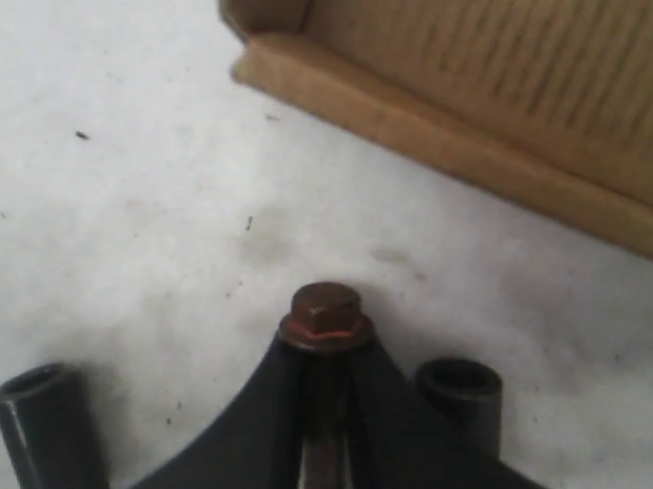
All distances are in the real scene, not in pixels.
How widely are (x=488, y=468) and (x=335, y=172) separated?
0.221 ft

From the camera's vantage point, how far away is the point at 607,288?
115 mm

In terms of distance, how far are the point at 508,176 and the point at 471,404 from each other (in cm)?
5.3

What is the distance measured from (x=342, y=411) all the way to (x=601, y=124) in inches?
3.15

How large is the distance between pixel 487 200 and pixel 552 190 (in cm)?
4.0

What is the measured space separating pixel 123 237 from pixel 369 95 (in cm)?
7.5

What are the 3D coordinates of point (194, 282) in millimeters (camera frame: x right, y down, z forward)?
(-31, 9, 121)

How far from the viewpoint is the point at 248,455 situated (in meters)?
0.070

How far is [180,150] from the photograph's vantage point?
115mm

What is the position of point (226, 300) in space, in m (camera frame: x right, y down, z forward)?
(-0.024, 0.013, 0.122)

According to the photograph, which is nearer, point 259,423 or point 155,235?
point 259,423

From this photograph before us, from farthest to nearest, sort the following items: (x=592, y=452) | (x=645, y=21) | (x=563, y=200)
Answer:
(x=592, y=452) > (x=645, y=21) > (x=563, y=200)

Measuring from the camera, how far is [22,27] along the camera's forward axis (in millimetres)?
111

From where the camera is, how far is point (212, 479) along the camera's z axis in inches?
2.51

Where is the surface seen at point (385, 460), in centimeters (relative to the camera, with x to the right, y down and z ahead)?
(0.8, 2.8, 6.9)

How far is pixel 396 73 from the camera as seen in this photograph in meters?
0.106

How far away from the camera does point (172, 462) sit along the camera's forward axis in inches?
2.69

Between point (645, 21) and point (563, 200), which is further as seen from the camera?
point (645, 21)

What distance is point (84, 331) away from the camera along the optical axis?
0.413 feet

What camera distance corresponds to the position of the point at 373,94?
7.3 cm

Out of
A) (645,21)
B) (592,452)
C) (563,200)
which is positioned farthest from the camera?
(592,452)

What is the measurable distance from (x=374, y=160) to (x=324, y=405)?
0.053 m

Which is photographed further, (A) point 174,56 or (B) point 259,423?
(A) point 174,56
